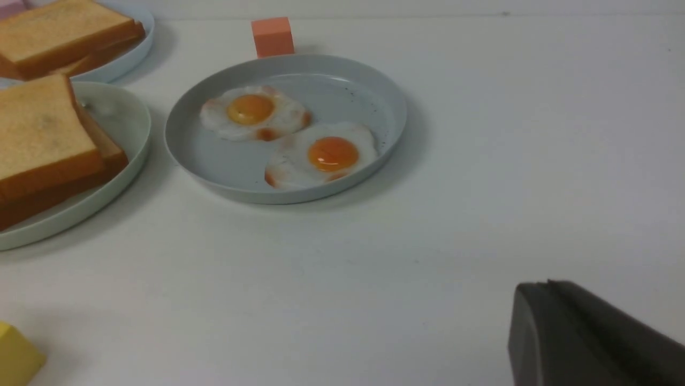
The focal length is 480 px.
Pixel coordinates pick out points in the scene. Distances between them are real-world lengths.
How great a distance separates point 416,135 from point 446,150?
29mm

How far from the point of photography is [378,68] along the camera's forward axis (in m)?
0.463

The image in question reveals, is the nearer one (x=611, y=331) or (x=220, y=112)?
(x=611, y=331)

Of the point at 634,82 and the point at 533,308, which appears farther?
the point at 634,82

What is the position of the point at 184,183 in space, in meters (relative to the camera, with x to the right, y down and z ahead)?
(-0.121, -0.014, 0.352)

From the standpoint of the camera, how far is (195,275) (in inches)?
11.47

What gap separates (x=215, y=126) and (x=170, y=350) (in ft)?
0.625

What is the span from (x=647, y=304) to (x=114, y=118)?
406mm

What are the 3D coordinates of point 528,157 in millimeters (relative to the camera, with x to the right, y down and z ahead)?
(130, -33, 360)

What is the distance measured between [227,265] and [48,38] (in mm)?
321

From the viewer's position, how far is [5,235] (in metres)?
0.290

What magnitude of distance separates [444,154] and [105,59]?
1.136ft

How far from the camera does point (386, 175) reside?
0.351 metres

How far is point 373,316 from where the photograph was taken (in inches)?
10.50

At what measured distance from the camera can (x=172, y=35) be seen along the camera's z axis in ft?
1.729

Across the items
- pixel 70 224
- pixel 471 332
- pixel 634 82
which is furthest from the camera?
pixel 634 82

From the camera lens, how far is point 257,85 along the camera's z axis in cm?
43.5

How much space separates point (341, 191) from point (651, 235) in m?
0.198

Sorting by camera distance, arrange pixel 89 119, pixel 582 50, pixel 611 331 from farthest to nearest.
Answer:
pixel 582 50, pixel 89 119, pixel 611 331

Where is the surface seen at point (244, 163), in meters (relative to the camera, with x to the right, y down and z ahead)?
(-0.081, -0.029, 0.361)

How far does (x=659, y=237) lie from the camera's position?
0.986ft

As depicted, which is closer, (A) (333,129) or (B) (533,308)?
(B) (533,308)

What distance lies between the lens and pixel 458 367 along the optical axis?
0.244 m
